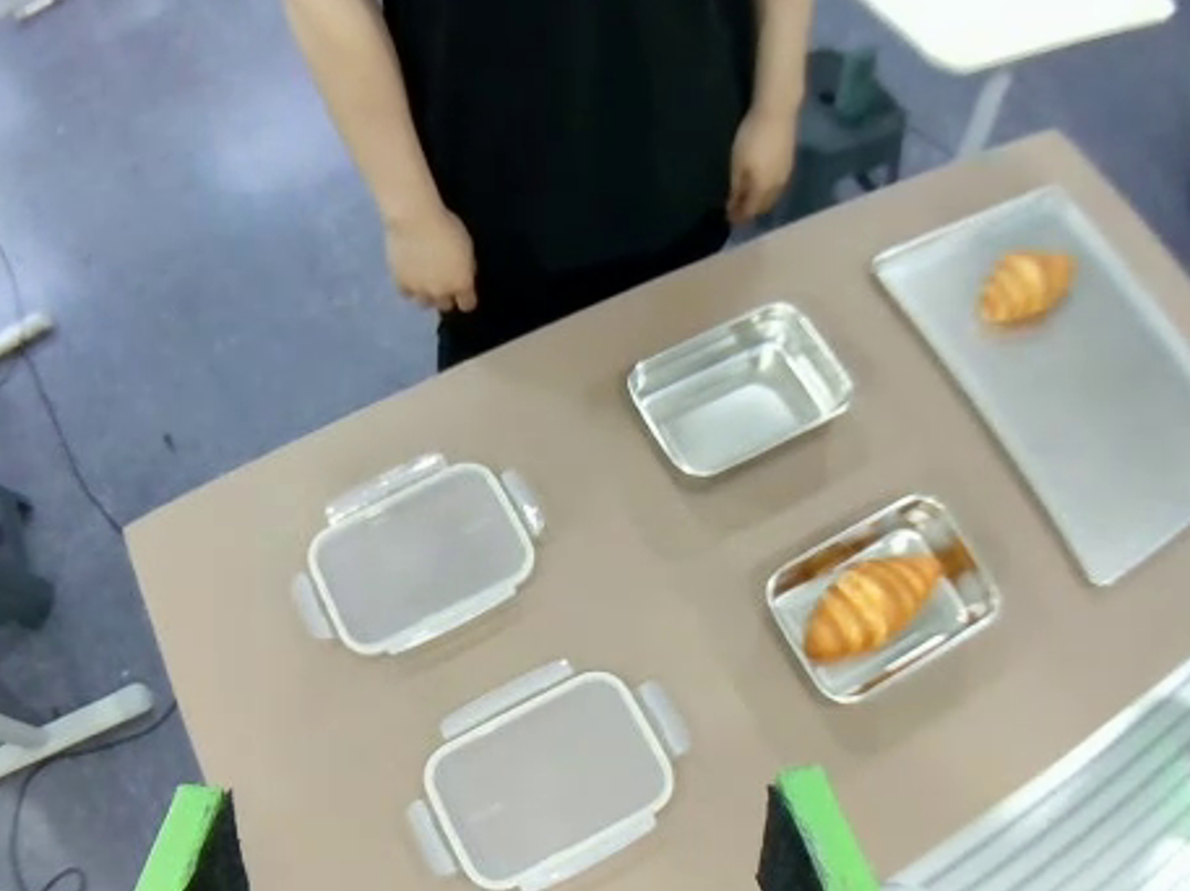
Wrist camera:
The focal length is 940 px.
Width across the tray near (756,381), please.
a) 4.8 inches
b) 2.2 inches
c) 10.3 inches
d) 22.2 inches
a
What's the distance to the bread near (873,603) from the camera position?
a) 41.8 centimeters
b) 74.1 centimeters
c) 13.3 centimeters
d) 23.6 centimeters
b
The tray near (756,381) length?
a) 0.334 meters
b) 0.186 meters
b
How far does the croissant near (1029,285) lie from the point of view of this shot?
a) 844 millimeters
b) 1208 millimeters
a
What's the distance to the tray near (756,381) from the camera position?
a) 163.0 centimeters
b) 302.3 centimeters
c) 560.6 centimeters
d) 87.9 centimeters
d
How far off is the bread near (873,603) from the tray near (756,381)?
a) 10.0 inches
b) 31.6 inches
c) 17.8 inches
a
